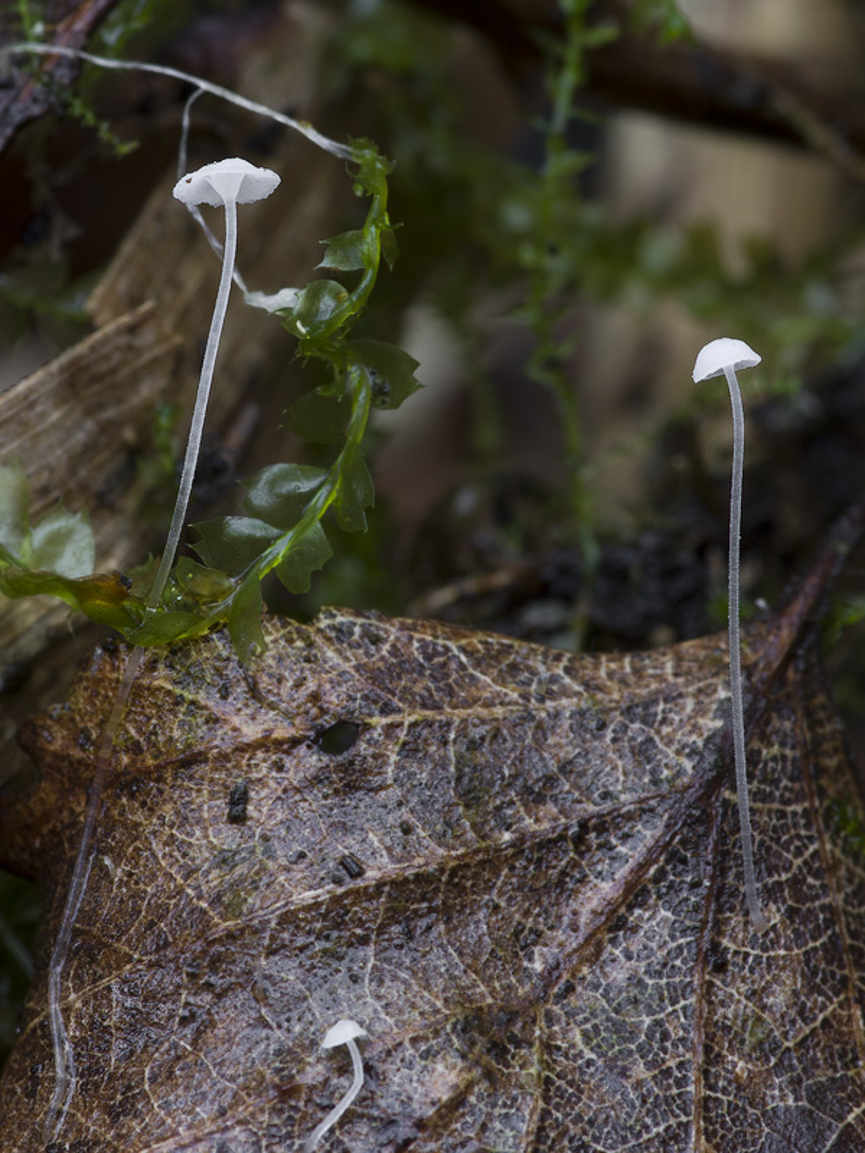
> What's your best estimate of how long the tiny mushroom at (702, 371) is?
0.025 metres
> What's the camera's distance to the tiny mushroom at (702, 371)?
0.066 metres
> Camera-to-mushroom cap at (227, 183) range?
0.066 metres
